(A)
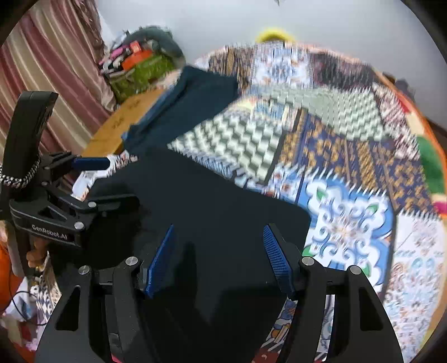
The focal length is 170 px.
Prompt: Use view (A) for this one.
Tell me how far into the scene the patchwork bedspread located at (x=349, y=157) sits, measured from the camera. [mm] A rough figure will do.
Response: 212 mm

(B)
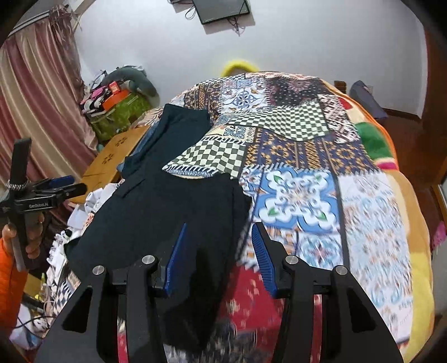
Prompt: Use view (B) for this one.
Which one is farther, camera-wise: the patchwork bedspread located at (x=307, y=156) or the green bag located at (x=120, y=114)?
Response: the green bag

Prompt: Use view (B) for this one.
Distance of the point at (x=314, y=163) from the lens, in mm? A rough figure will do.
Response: 303 mm

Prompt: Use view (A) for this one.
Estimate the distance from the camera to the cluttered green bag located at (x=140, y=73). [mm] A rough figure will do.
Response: 1120 mm

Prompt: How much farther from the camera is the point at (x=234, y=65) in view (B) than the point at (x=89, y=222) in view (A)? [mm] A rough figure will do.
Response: 1107 mm

